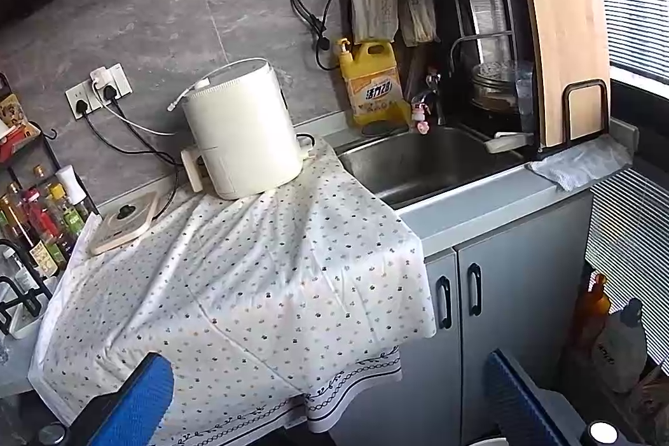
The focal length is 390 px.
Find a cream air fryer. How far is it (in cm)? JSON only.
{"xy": [247, 130], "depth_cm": 75.0}
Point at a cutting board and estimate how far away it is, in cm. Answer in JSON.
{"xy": [568, 53], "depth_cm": 51.7}
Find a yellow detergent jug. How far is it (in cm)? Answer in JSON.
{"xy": [377, 82], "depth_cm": 93.5}
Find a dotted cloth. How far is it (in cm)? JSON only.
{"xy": [250, 276], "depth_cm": 60.2}
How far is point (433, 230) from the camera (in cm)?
57.9
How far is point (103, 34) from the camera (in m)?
0.78
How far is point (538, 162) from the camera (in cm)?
63.7
